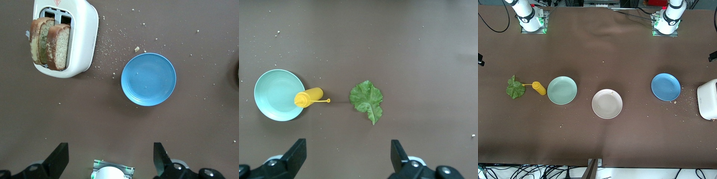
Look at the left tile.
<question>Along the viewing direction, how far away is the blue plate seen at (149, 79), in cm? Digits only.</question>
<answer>53.9</answer>
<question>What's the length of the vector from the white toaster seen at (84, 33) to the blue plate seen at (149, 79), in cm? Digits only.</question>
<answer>28.0</answer>
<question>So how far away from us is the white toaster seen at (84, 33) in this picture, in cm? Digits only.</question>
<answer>37.4</answer>
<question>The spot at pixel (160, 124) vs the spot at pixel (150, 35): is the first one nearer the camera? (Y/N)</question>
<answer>N</answer>
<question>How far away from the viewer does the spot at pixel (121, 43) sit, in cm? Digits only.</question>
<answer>51.1</answer>
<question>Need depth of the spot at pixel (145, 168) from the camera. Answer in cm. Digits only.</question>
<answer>67.7</answer>
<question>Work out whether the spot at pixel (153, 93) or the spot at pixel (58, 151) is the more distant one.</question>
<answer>spot at pixel (153, 93)</answer>
